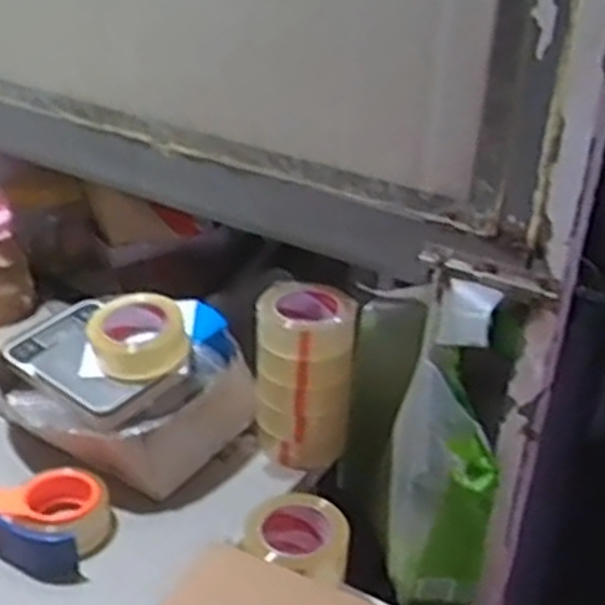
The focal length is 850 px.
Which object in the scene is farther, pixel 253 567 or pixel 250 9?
pixel 250 9

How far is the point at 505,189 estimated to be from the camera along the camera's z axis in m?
0.858

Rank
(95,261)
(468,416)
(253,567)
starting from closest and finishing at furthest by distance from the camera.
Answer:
(253,567), (468,416), (95,261)

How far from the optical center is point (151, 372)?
1.021m

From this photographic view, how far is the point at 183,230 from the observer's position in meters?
1.421

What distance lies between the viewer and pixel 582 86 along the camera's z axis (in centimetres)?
78.7

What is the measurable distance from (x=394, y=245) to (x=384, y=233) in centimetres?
1.8

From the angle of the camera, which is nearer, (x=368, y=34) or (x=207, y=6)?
(x=368, y=34)

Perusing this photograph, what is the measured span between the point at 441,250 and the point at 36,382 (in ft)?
1.637

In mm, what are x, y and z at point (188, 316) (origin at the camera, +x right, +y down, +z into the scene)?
(-143, 18, 1072)

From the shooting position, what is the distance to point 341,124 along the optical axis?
37.35 inches

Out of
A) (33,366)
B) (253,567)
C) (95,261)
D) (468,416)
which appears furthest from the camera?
(95,261)

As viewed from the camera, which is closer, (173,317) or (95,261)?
(173,317)

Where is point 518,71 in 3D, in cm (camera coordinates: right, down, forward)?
(20.7, -22.0, 82.2)

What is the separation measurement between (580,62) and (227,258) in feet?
2.454

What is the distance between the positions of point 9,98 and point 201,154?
12.58 inches

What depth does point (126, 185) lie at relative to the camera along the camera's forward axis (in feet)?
3.692

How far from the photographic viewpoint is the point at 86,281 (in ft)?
4.669

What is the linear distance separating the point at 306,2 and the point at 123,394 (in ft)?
1.586

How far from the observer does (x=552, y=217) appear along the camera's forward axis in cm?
84.1

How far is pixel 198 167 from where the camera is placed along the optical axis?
1053 mm

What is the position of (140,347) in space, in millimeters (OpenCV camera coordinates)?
(-196, 55, 1045)

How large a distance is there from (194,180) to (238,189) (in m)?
0.066
